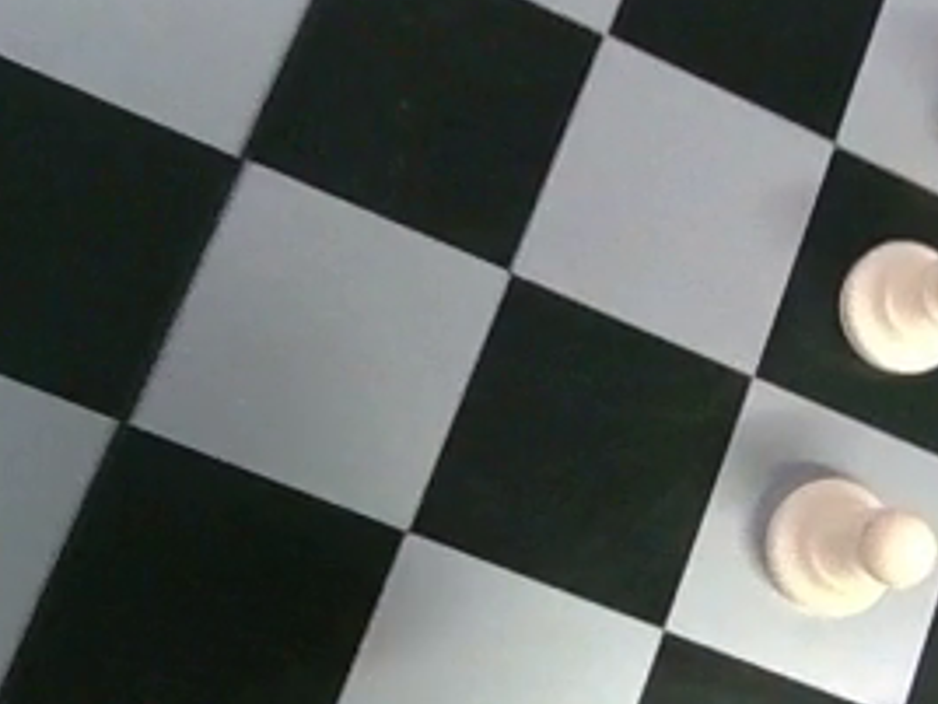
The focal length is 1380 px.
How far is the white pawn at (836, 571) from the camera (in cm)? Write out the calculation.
True span ~ 1.6 cm
Edges: (814, 615), (876, 498)
Span in pixels = sqrt((876 - 814)**2 + (615 - 498)**2) = 132 px
Distance from the camera = focal length * true span / span in pixels = 1380 * 1.6 / 132 = 16.7 cm
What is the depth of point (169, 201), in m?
0.149
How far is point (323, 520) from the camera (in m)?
0.149
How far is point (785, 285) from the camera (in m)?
0.167
